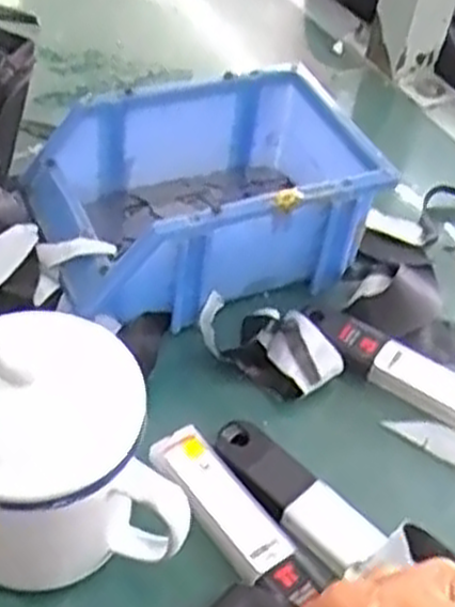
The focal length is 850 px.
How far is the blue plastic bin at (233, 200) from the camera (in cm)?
47.8
